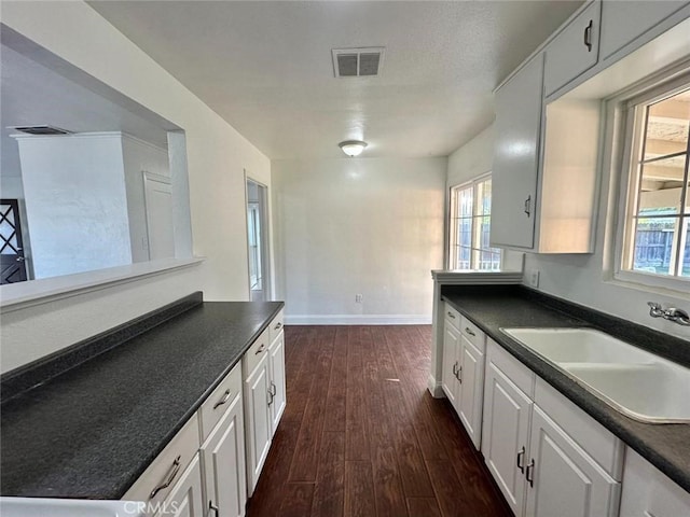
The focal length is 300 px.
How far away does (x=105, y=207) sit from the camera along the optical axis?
286cm

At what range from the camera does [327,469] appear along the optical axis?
1889 mm

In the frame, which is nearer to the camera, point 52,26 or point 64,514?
point 64,514

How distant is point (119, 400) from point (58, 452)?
0.78 feet

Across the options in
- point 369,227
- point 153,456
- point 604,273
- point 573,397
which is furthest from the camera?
point 369,227

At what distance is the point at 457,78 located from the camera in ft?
6.54

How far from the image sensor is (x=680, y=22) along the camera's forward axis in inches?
38.2

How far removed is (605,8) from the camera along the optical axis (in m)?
1.23

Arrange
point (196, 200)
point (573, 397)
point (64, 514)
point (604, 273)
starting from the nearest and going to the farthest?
point (64, 514) < point (573, 397) < point (604, 273) < point (196, 200)

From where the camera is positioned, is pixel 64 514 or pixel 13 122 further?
pixel 13 122

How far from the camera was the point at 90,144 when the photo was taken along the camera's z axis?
2842 mm

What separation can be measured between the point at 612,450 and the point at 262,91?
256 centimetres

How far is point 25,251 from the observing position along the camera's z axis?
480 centimetres

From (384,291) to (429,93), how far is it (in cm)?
289

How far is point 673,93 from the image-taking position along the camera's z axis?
1380 mm

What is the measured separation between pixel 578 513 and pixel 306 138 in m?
3.42

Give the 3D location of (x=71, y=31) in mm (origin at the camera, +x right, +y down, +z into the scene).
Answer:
(-1125, -935, 1256)

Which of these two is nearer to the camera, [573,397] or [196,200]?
[573,397]

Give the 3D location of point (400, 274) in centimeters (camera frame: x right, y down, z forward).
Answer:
(82, 23, 453)

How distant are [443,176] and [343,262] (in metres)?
1.90

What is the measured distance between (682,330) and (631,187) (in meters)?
0.75

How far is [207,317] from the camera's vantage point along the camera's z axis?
1.95 metres

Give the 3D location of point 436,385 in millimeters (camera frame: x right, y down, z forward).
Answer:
(800, 1112, 2678)
